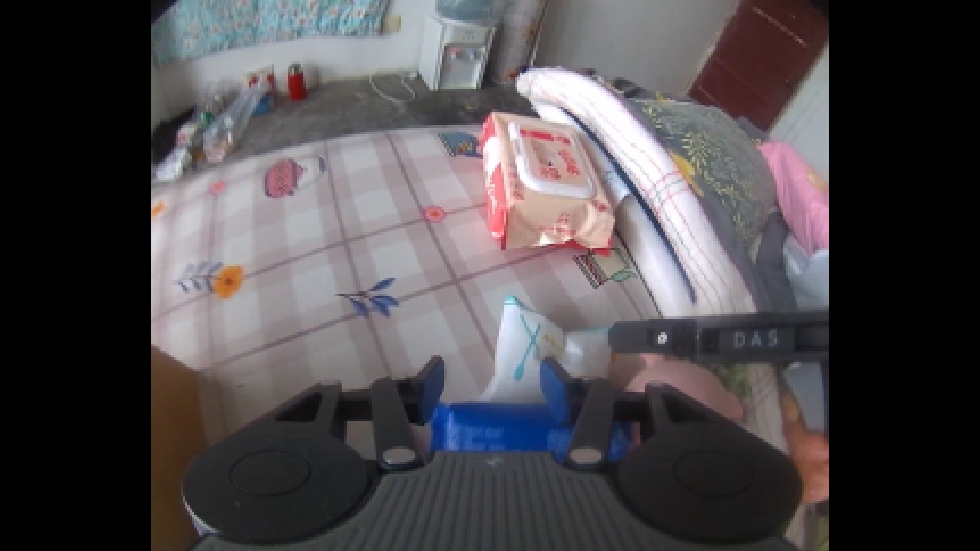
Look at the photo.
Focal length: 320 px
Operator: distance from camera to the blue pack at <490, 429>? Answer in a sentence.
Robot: The distance between the lens and the blue pack at <490, 429> is 6.2in.
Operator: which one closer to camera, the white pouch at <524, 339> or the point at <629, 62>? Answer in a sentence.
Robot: Of the white pouch at <524, 339> and the point at <629, 62>, the lower depth value goes to the white pouch at <524, 339>.
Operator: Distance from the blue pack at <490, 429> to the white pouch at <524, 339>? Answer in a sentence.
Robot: The distance from the white pouch at <524, 339> to the blue pack at <490, 429> is 2.8in.
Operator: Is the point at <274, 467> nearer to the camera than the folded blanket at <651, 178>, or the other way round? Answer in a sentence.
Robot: Comparing the folded blanket at <651, 178> and the point at <274, 467>, the smaller distance from the camera belongs to the point at <274, 467>.
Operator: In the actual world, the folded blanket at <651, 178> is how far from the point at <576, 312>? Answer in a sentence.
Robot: The real-world distance between the folded blanket at <651, 178> and the point at <576, 312> is approximately 6.8in.
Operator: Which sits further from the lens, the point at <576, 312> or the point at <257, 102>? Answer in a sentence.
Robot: Measured from the camera, the farther of the point at <257, 102> and the point at <576, 312> is the point at <257, 102>.
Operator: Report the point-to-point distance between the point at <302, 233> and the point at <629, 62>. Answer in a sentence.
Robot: Measured point to point, the point at <302, 233> and the point at <629, 62> are 91.9in apart.
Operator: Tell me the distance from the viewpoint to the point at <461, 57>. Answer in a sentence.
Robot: From the viewpoint of this photo, the point at <461, 57> is 45.5in away.
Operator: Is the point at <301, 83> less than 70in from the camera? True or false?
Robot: true
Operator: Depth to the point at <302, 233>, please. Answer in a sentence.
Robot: Along the camera's viewing axis, the point at <302, 233> is 10.1in out.
